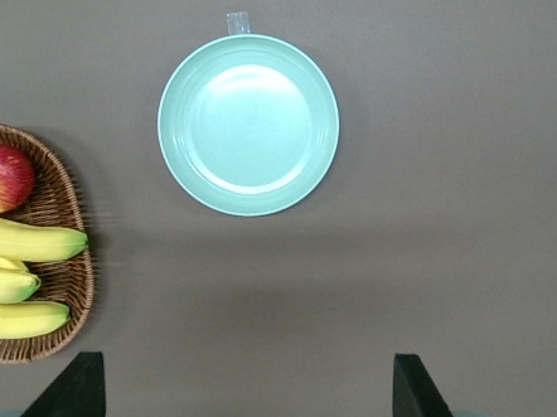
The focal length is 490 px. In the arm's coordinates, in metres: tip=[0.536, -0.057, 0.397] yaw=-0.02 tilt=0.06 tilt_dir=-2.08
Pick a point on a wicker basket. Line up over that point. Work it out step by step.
Wicker basket: pixel (71, 221)
Going straight down, the gripper lands at: (282, 184)
Error right in the picture ≈ -0.240 m
Error up in the picture ≈ -0.037 m
Picture right, in the arm's axes = (cos(yaw), sin(yaw)) = (cos(-0.02), sin(-0.02)) = (1.000, -0.020)
Picture up, in the arm's axes = (-sin(yaw), cos(yaw)) = (0.020, 1.000)
Move = error right × picture right + error up × picture up = -0.240 × (1.000, -0.020) + (-0.037) × (0.020, 1.000) = (-0.241, -0.032) m
Goal = tip + move = (0.536, -0.057) + (-0.241, -0.032) = (0.295, -0.089) m
Length of the move = √((-0.241)² + (-0.032)²) = 0.243 m
Lined up to begin with (within 0.02 m)? 0.243 ≥ 0.02, so no
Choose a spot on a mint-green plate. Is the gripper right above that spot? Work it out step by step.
Mint-green plate: pixel (248, 124)
Going straight down, the gripper lands at: (282, 184)
Error right in the picture ≈ -0.037 m
Error up in the picture ≈ 0.068 m
Picture right, in the arm's axes = (cos(yaw), sin(yaw)) = (cos(-0.02), sin(-0.02)) = (1.000, -0.020)
Picture up, in the arm's axes = (-sin(yaw), cos(yaw)) = (0.020, 1.000)
Move = error right × picture right + error up × picture up = -0.037 × (1.000, -0.020) + 0.068 × (0.020, 1.000) = (-0.036, 0.069) m
Goal = tip + move = (0.536, -0.057) + (-0.036, 0.069) = (0.500, 0.012) m
Length of the move = √((-0.036)² + 0.069²) = 0.078 m
Lined up (within 0.02 m)? 0.078 ≥ 0.02, so no
